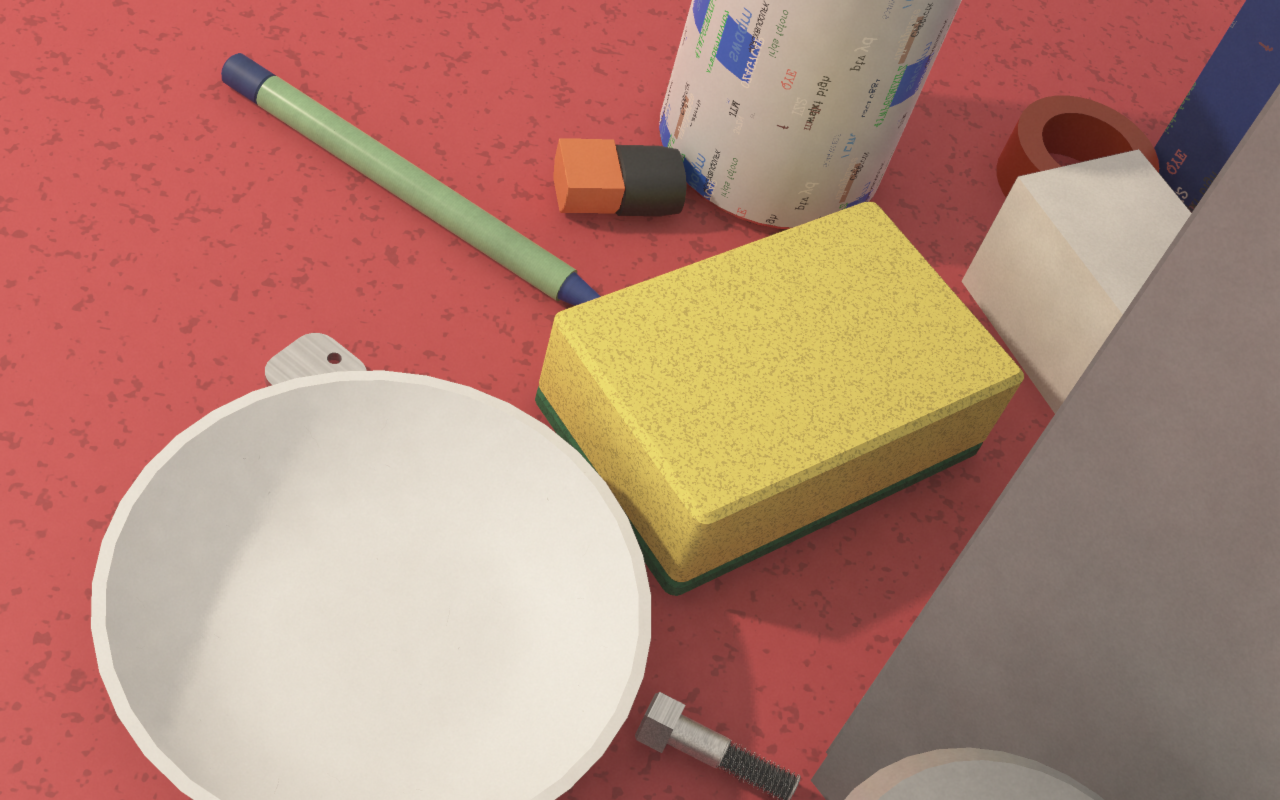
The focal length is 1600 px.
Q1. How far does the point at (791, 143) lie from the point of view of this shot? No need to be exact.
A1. 46 cm

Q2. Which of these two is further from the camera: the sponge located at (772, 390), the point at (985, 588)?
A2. The sponge located at (772, 390)

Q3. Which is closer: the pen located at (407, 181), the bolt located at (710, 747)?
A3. The bolt

